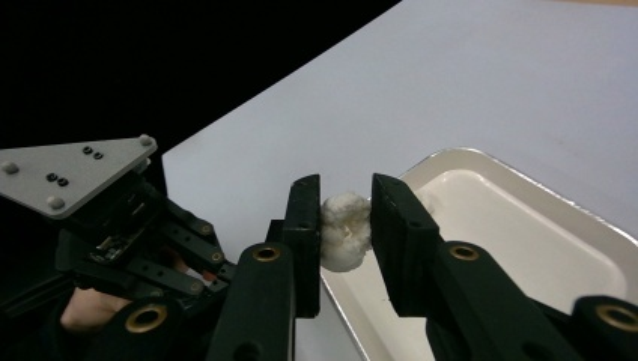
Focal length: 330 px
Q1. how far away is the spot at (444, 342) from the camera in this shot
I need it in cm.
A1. About 6.6 cm

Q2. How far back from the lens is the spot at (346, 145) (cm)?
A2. About 34.6 cm

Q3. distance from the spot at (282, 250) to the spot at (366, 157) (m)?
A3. About 0.258 m

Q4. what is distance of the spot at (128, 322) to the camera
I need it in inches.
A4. About 2.2 in

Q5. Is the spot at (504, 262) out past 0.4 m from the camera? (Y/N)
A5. N

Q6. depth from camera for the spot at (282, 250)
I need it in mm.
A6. About 71 mm

